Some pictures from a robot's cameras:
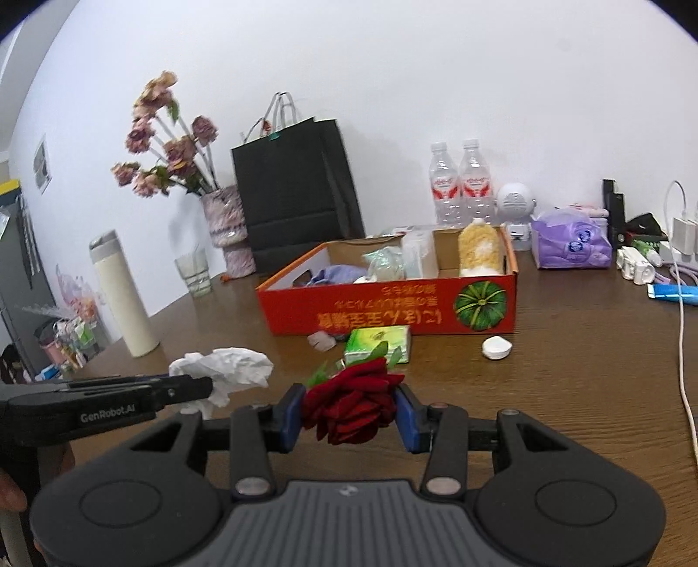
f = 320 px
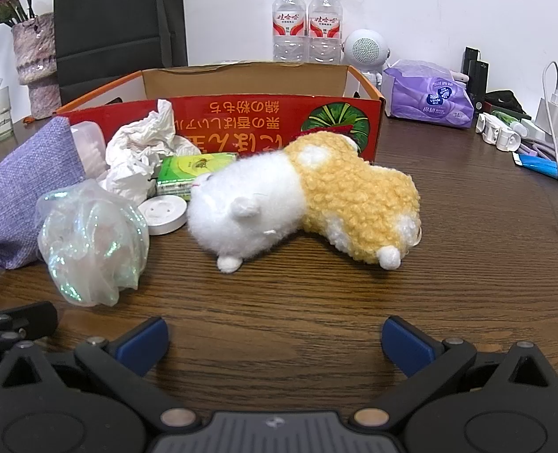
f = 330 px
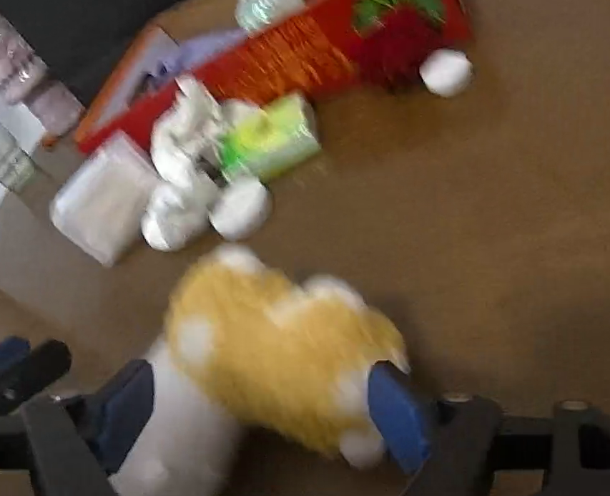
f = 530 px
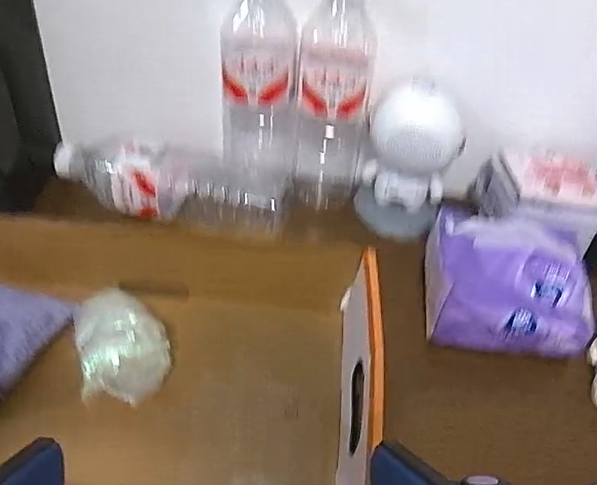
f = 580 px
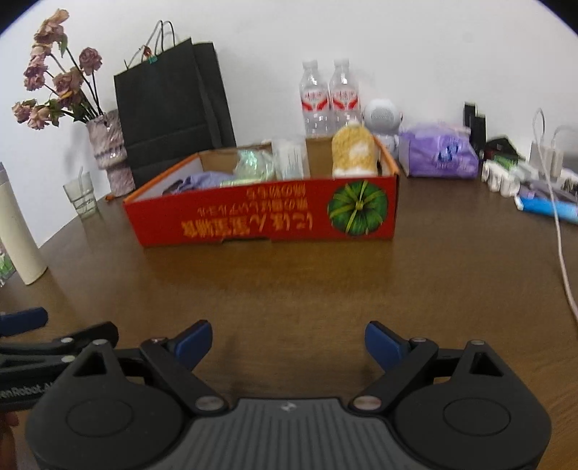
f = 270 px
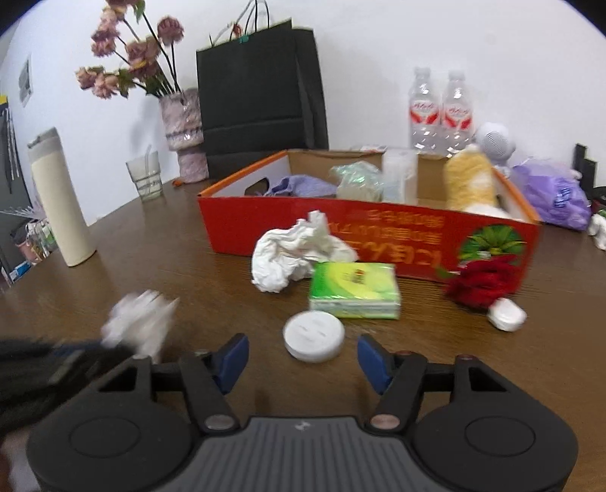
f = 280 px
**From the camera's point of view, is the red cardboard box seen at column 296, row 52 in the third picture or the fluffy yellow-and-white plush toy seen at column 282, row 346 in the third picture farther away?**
the red cardboard box

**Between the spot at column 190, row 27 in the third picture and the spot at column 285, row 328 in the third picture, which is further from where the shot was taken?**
the spot at column 190, row 27 in the third picture

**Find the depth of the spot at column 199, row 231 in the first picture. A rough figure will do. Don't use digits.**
ninety-five centimetres

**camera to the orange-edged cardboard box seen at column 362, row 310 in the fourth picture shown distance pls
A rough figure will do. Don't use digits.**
forty centimetres

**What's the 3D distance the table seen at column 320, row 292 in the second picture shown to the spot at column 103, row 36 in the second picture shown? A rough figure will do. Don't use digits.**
fifty-nine centimetres

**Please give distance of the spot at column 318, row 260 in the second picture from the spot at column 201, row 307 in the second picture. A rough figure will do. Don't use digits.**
eight centimetres

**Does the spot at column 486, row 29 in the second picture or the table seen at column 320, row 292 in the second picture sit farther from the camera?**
the spot at column 486, row 29 in the second picture

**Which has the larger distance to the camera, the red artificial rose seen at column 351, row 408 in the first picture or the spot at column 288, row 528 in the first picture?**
the red artificial rose seen at column 351, row 408 in the first picture

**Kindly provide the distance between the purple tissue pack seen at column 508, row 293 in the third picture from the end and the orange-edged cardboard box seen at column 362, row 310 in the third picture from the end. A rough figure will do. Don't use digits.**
twelve centimetres

